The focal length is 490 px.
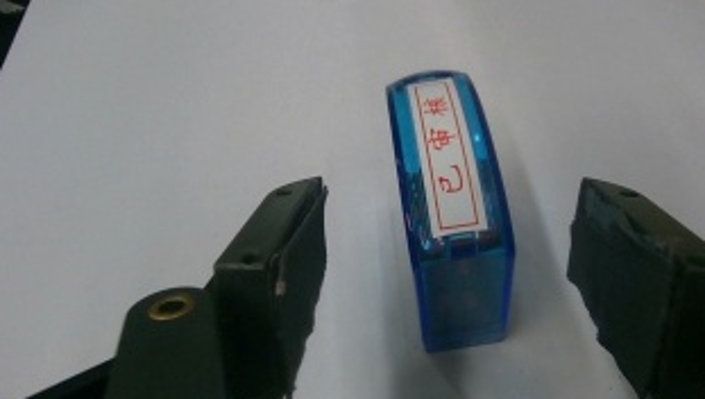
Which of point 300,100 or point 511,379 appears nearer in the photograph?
point 511,379

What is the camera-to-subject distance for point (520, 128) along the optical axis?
164mm

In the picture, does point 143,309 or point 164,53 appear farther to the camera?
point 164,53

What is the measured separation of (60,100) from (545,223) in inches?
7.88

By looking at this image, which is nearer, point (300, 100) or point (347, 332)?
point (347, 332)

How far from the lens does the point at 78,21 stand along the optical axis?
247 mm

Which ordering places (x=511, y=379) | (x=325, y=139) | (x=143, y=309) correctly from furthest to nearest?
1. (x=325, y=139)
2. (x=511, y=379)
3. (x=143, y=309)

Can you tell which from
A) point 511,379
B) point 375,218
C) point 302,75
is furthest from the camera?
point 302,75

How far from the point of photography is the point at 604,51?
0.174 m

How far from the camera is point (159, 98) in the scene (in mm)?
207

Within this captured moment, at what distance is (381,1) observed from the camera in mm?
214

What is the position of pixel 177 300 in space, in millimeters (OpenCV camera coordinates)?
(-24, 14, 70)

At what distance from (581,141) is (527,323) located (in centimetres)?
6.5

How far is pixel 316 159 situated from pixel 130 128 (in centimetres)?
8.0

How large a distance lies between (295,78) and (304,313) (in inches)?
5.24

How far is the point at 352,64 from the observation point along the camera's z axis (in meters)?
0.196

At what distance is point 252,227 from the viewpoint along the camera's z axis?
0.081m

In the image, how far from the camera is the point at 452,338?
0.401 feet

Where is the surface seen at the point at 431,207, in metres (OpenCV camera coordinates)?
(0.015, 0.001, 0.089)

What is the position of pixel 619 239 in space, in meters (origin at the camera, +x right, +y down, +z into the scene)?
(0.045, 0.007, 0.079)

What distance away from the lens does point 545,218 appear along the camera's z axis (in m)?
0.144

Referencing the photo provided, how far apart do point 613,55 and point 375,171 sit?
9.9cm

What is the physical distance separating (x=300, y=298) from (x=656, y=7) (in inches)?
7.30
